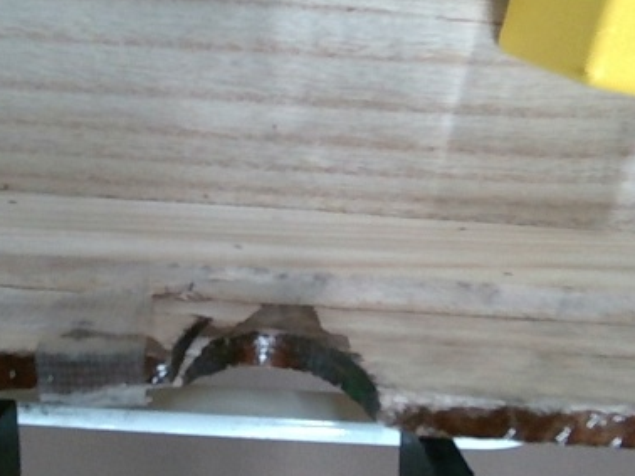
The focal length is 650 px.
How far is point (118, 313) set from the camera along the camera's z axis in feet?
0.430

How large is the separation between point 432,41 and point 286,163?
0.162 ft

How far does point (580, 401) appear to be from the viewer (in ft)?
0.436

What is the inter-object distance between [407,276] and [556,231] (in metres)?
0.059

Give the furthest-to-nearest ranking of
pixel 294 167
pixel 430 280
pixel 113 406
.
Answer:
pixel 294 167, pixel 430 280, pixel 113 406

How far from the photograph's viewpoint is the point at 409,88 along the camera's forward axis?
172mm

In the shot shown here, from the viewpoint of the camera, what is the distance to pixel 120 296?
0.445 feet

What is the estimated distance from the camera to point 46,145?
165mm

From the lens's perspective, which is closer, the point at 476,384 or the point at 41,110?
the point at 476,384

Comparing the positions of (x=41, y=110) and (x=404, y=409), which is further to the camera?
(x=41, y=110)

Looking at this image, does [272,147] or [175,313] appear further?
[272,147]

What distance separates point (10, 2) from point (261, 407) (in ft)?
0.395

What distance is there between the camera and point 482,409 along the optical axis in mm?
130

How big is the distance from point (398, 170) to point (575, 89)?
51 millimetres

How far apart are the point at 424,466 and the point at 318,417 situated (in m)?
0.042

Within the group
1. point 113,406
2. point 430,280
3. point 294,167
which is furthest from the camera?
point 294,167

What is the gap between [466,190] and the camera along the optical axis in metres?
0.184

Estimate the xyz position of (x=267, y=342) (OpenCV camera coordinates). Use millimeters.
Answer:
(-10, 21, 136)

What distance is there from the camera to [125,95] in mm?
163

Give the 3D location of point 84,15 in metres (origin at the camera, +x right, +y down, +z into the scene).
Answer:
(-0.058, -0.056, 0.155)

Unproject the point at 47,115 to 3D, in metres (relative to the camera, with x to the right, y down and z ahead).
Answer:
(-0.070, -0.032, 0.162)

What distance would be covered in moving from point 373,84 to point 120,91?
0.217 feet

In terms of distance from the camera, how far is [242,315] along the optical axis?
0.141 m
